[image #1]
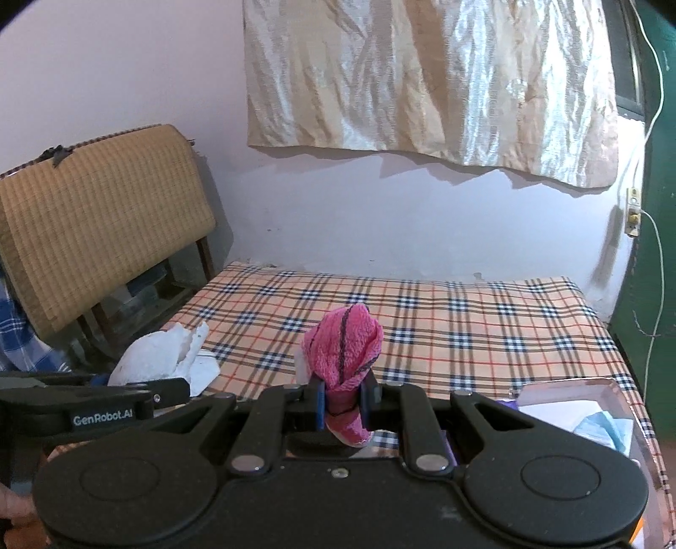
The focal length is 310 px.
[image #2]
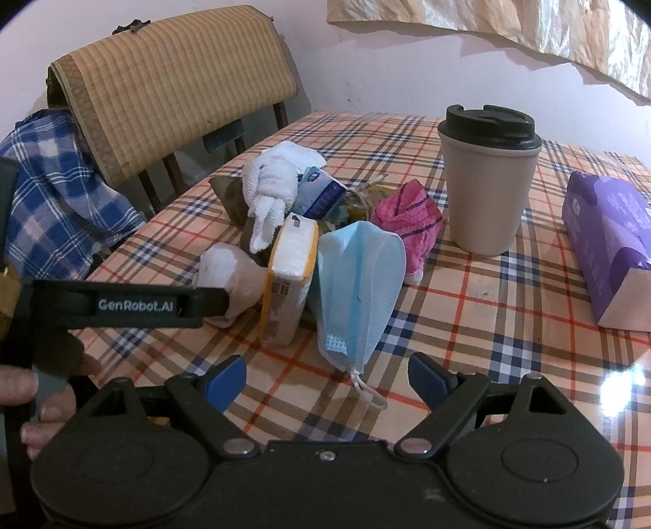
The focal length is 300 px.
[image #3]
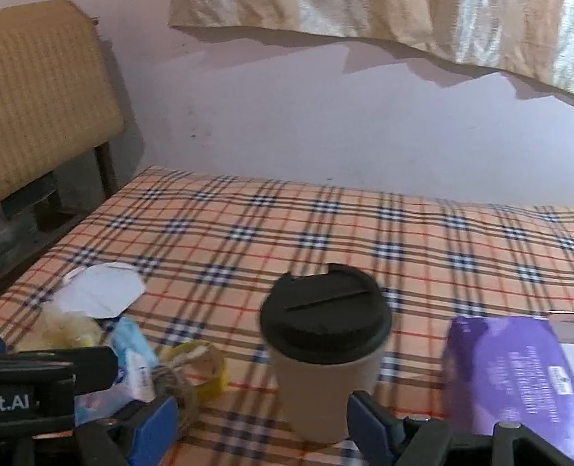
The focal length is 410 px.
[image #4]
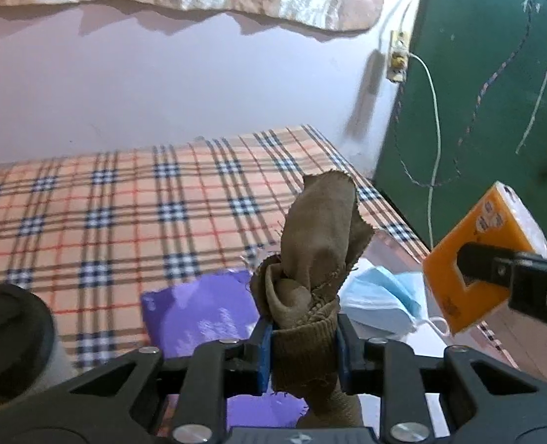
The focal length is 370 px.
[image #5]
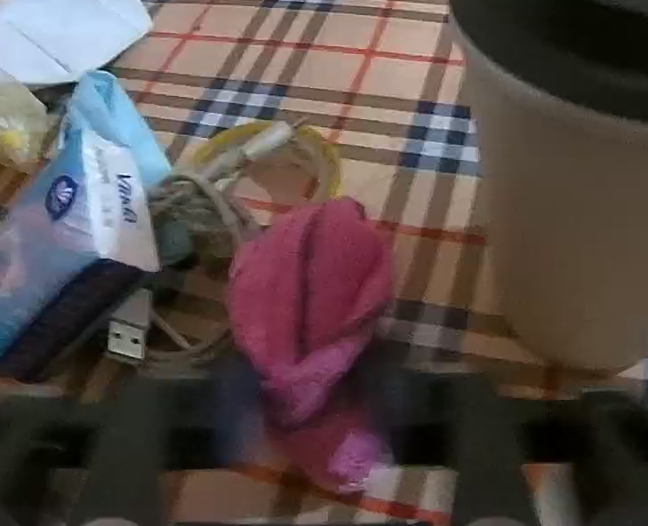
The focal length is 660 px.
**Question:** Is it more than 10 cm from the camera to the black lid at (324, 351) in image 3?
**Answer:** yes

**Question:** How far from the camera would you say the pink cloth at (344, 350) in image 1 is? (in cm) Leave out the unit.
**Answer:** 12.0

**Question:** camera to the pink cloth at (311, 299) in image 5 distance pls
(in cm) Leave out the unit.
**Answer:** 12.1

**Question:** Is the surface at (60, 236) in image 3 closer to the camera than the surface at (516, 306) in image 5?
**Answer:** no

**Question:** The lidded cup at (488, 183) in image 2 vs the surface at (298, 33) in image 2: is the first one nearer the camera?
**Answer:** yes

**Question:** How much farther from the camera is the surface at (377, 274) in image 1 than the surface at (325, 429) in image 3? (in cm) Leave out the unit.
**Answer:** 89.2

